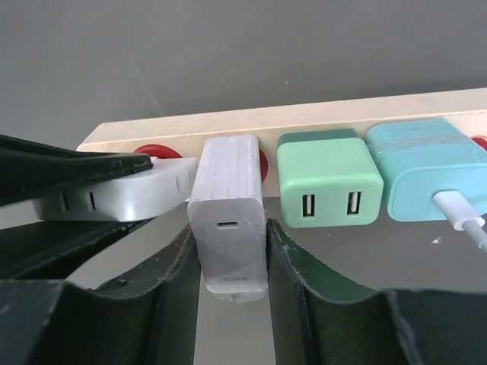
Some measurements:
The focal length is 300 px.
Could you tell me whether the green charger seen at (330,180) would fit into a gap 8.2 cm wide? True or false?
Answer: true
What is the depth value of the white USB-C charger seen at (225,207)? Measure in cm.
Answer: 11.2
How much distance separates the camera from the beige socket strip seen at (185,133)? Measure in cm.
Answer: 15.4
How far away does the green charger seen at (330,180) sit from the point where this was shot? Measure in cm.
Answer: 11.7
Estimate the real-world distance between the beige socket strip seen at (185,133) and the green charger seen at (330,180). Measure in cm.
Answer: 7.8
